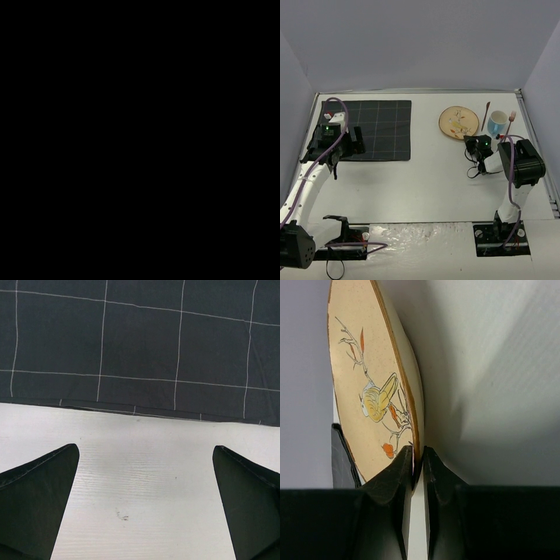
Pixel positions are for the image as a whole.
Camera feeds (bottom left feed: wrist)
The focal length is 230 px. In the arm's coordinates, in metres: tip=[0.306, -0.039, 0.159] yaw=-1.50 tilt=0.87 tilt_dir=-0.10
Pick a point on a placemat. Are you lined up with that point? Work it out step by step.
Placemat: pixel (144, 350)
Where the gripper would land if lowered straight down: (128, 433)
Offset right in the picture: about 0.019 m
Offset up in the picture: about 0.104 m
Picture right, in the arm's axes = (cos(yaw), sin(yaw)) = (cos(-1.50), sin(-1.50)) = (0.071, -0.997)
Picture up, in the arm's axes = (-sin(yaw), cos(yaw)) = (0.997, 0.071)
Move = offset right * picture right + offset up * picture up = 0.019 * (0.071, -0.997) + 0.104 * (0.997, 0.071) = (0.105, -0.012) m
Target = tip + move = (0.306, -0.039) + (0.105, -0.012) = (0.411, -0.051) m
Distance to move = sqrt(0.105^2 + (-0.012)^2) = 0.106 m
Lined up (within 0.02 m)? 0.106 >= 0.02, so no
